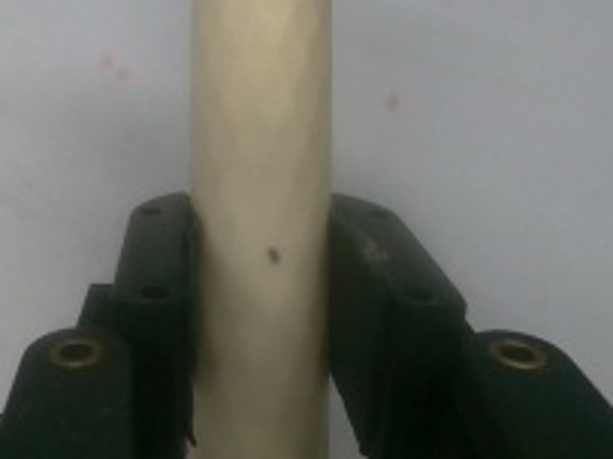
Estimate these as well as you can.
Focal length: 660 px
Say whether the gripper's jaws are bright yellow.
No, they are dark.
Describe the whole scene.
A pale, cream-coloured rod runs from the top to the bottom of the view, between the two dark jaws of a gripper. The rod has a small dark spot on it. Behind it is a plain, light grey surface with a few faint reddish marks.
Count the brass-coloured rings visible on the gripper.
Two.
The point at [542, 46] and the point at [28, 333]: which is further from the camera?
The point at [542, 46]
how far away is the point at pixel [261, 98] from the camera in this shot
0.093 metres
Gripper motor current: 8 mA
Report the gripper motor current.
The gripper motor current is 8 mA.
